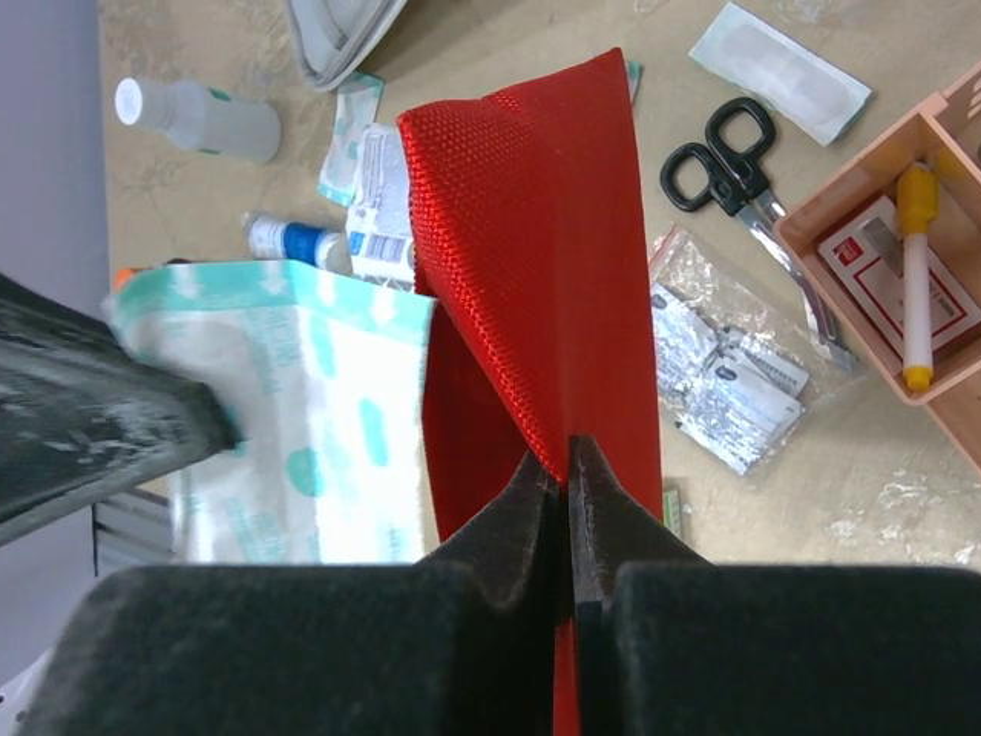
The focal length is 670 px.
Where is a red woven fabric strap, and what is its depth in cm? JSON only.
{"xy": [520, 157], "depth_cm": 11.1}
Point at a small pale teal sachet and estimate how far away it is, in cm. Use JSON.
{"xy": [299, 338], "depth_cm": 11.8}
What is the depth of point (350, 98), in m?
0.45
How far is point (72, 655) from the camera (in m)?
0.03
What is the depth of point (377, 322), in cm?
11.3
